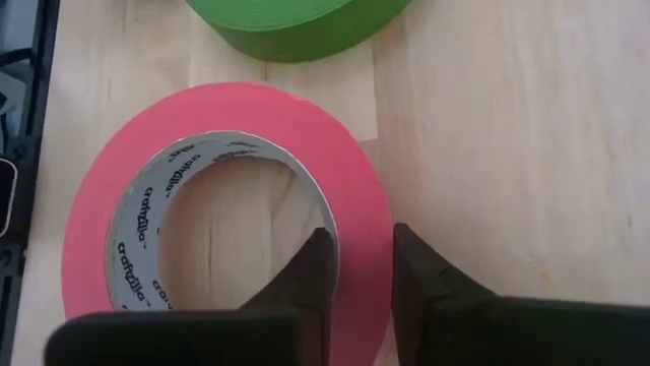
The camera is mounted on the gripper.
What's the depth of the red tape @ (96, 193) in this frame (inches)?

Looks like 4.4 in.

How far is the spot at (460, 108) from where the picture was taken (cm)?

Its depth is about 11.9 cm.

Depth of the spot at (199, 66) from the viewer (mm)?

156 mm or so.

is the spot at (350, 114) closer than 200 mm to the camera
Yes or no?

yes

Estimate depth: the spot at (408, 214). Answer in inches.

The spot at (408, 214) sits about 4.7 in away.

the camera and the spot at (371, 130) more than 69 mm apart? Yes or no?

yes

